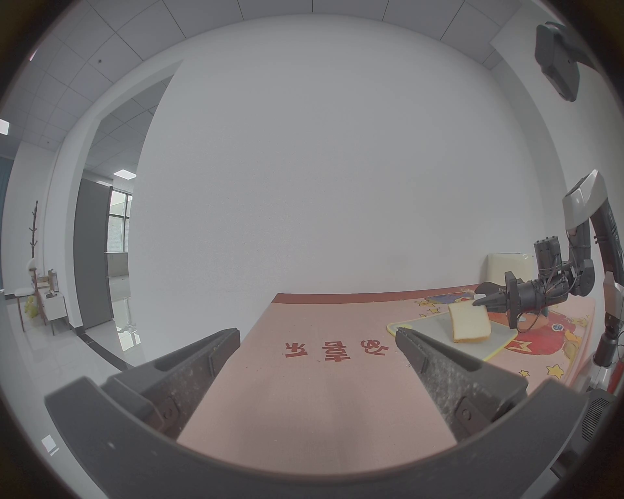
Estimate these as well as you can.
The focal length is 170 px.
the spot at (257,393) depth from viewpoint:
15cm
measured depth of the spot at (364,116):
57cm
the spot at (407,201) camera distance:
61cm
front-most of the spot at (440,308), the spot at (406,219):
the spot at (440,308)
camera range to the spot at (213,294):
61cm
